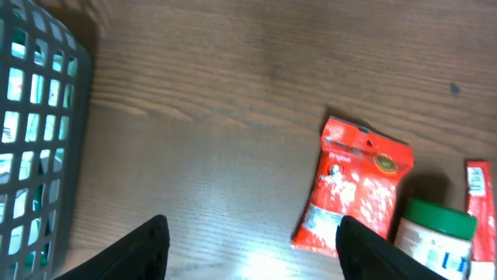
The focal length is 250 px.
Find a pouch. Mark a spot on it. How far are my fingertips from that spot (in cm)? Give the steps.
Where the fingertips would meet: pixel (247, 229), depth ≈ 9.5 cm
Pouch: pixel (357, 187), depth ≈ 28.8 cm
Forward = object depth - fingertip depth = 28.8 - 9.5 = 19.3 cm
Right of the fingertips ≈ 12.4 cm
Down from the fingertips ≈ 2.0 cm
Distance = √(forward² + right² + down²) = √(19.3² + 12.4² + 2.0²) = 23.0 cm
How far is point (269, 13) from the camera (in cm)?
32.3
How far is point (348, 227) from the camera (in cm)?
8.3
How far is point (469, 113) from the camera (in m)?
0.32
